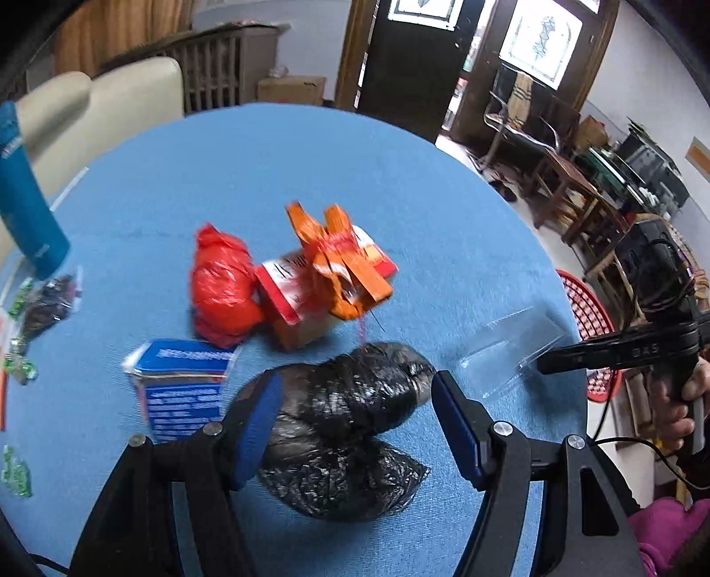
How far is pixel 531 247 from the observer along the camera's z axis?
12.14 inches

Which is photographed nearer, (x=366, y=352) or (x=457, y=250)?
(x=366, y=352)

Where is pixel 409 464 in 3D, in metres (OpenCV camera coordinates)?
(0.033, 0.098, 0.144)

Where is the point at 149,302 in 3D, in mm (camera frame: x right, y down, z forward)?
(-174, -2, 182)

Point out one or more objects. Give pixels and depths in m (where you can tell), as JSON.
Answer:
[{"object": "teal flask", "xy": [27, 195]}, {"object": "crumpled black plastic bag", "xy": [346, 409], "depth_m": 0.129}, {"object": "blue round table", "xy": [311, 169], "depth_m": 0.315}, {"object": "blue packet", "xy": [182, 386]}, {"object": "red plastic bag", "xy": [222, 284], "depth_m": 0.149}, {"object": "cream sofa", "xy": [98, 102]}]

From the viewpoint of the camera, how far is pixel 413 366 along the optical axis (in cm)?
15.5

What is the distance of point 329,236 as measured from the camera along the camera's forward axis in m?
0.143

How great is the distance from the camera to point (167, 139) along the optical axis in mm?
348

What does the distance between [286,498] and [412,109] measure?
2147mm

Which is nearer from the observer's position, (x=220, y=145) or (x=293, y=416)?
(x=293, y=416)

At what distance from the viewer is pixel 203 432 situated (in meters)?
0.069

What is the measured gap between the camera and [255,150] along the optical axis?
33.0 cm

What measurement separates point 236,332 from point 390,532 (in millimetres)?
161

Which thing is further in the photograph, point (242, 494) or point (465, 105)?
point (465, 105)

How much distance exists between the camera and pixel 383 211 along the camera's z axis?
28.5 centimetres

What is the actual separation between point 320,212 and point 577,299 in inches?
18.99

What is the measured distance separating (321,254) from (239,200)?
7.41 inches

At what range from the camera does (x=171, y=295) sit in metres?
0.190
